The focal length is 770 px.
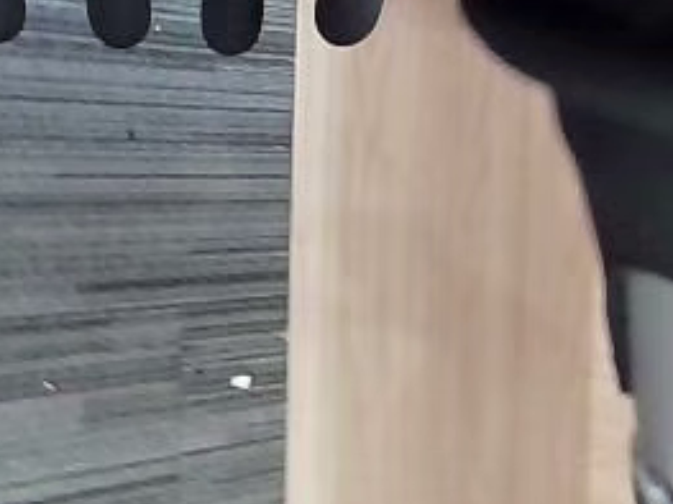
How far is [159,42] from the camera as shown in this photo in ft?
2.169

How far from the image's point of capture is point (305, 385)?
2.527ft

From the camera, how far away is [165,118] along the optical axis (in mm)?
673

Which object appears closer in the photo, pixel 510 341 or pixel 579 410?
pixel 510 341

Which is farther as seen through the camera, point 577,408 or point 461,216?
point 577,408

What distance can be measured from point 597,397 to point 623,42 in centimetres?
95.1

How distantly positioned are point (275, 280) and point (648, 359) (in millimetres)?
709

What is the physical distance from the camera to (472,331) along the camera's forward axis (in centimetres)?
82.9

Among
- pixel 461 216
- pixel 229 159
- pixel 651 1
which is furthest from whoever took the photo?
pixel 461 216

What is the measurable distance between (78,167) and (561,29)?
627 mm

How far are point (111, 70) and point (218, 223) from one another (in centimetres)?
17.5

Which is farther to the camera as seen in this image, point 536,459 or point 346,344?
point 536,459

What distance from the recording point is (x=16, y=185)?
23.61 inches

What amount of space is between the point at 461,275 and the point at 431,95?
0.182m

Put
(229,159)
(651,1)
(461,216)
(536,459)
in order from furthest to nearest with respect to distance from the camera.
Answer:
1. (536,459)
2. (461,216)
3. (229,159)
4. (651,1)

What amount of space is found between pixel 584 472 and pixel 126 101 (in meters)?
0.658

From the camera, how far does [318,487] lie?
0.773 meters

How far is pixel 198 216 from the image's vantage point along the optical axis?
2.317ft

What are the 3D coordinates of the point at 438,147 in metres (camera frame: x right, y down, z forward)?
(0.098, -0.104, 0.774)

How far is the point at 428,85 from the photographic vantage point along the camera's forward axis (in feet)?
2.484

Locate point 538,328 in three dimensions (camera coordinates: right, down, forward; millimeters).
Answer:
(209, 78, 884)

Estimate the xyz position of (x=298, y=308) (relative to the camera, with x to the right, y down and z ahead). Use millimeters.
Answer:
(-39, 54, 770)

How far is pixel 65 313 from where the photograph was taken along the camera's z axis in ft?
2.098
